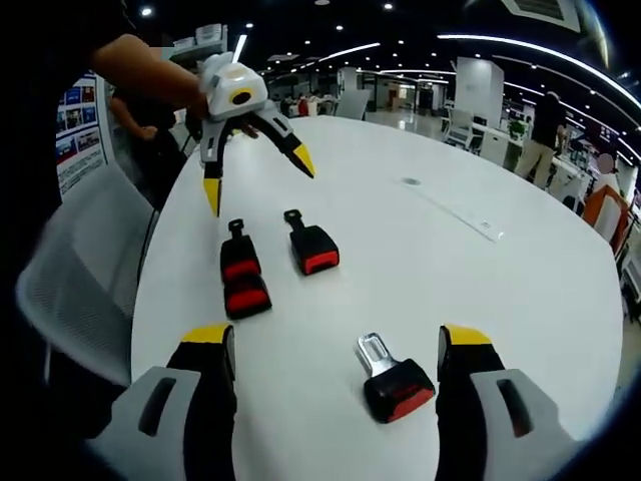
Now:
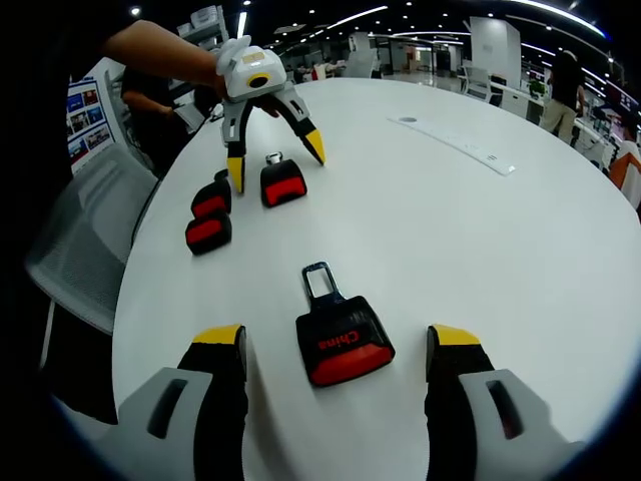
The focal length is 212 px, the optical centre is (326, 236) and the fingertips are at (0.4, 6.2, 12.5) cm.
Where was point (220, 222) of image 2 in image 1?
[263, 292]
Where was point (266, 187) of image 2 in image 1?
[306, 259]
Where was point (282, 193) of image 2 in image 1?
[317, 264]
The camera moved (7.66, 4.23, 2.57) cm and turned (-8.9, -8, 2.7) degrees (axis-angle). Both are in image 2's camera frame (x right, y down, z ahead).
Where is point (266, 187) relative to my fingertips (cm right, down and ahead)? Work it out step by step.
Match in image 1: (306, 259)
Lens distortion: small
Corrected for the turn = (306, 259) rotated by (8.9, 8, -2.7) degrees = (336, 226)
Parallax in x = 336 − 266 = 70 px
Pixels from centre = 336 − 326 = 10 px
Depth = (focal length × move right − pixels from centre × move ahead) / parallax = (212 × 7.66 − 10 × 2.57) / 70 = (1623.92 − 25.7) / 70 = 1598.22 / 70 = 22.8 cm
Right of the camera ≈ -6.7 cm
Down from the camera ≈ -5.4 cm
From the fingertips = (right, down, depth) − fingertips = (-6.7, -5.4, 22.8) − (0.4, 6.2, 12.5) = (-7.1, -11.6, 10.3) cm
If I closed now, would that point be between the fingertips? no
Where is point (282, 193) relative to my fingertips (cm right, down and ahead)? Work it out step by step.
Match in image 1: (317, 264)
Lens distortion: small
Corrected for the turn = (317, 264) rotated by (8.9, 8, -2.7) degrees = (347, 231)
Parallax in x = 347 − 282 = 65 px
Pixels from centre = 347 − 326 = 21 px
Depth = (focal length × move right − pixels from centre × move ahead) / parallax = (212 × 7.66 − 21 × 2.57) / 65 = (1623.92 − 53.97) / 65 = 1569.95 / 65 = 24.2 cm
Right of the camera = (x − centre x) × depth / focal length = (282 − 326) × 24.2 / 212 = -5.0 cm
Down from the camera = (y − centre y) × depth / focal length = (193 − 236) × 24.2 / 212 = -4.9 cm
From the fingertips = (right, down, depth) − fingertips = (-5.0, -4.9, 24.2) − (0.4, 6.2, 12.5) = (-5.4, -11.1, 11.7) cm
If I closed now, would that point be between the fingertips? no
